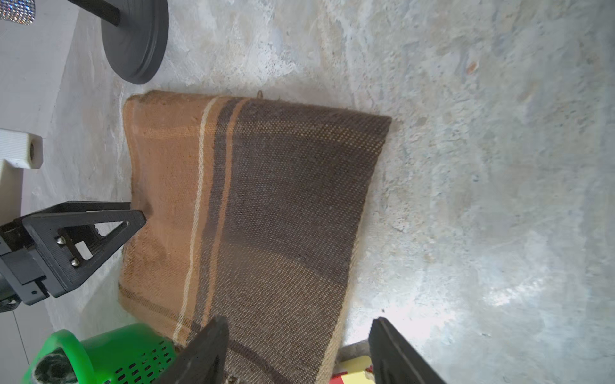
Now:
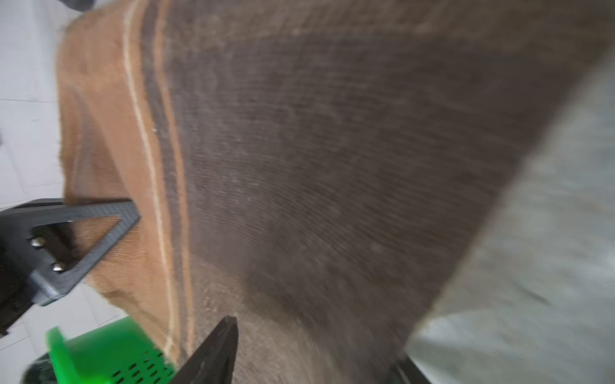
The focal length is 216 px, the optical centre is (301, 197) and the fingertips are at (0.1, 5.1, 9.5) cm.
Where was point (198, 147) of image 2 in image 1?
[244, 173]
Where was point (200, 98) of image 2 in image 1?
[253, 150]
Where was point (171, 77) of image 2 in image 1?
[237, 140]
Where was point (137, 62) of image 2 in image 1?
[212, 130]
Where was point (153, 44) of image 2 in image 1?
[227, 124]
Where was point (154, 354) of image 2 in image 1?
[151, 356]
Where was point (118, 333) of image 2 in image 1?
[119, 338]
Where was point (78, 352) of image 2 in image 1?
[89, 348]
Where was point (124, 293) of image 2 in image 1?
[135, 294]
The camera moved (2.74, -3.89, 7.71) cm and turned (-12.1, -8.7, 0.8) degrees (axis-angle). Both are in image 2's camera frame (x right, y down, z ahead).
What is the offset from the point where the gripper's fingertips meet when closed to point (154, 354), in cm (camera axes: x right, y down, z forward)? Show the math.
Same point in image 1: (151, 356)
Lens distortion: small
With the camera's turn undone = (151, 356) rotated by (12.1, 8.7, -0.8) degrees = (210, 287)
Disparity in y = 287 - 354 = -67 px
Pixels from centre = 287 - 197 = 90 px
Depth = (focal length × move down - pixels from centre × move ahead) / disparity = (216 × (-3.89) - 90 × 7.71) / (-67) = (-840.24 - 693.9) / (-67) = -1534.14 / (-67) = 22.9 cm
Right of the camera ≈ -15.7 cm
Down from the camera ≈ 15.7 cm
Offset = (right, down, depth) - fingertips = (-15.7, 15.7, 22.9) - (0.1, 5.1, 9.5) = (-15.8, 10.6, 13.4) cm
Between the fingers? no
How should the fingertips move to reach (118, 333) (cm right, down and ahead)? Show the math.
Same point in image 1: (119, 338)
Lens distortion: small
With the camera's turn undone = (119, 338) rotated by (12.1, 8.7, -0.8) degrees = (184, 272)
Disparity in x = 184 - 118 = 66 px
Pixels from centre = 184 - 301 = -117 px
Depth = (focal length × move right - pixels from centre × move ahead) / disparity = (216 × 2.74 - (-117) × 7.71) / 66 = (591.84 - (-902.07)) / 66 = 1493.91 / 66 = 22.6 cm
Right of the camera ≈ -19.2 cm
Down from the camera ≈ 13.3 cm
Offset = (right, down, depth) - fingertips = (-19.2, 13.3, 22.6) - (0.1, 5.1, 9.5) = (-19.3, 8.2, 13.1) cm
Between the fingers? no
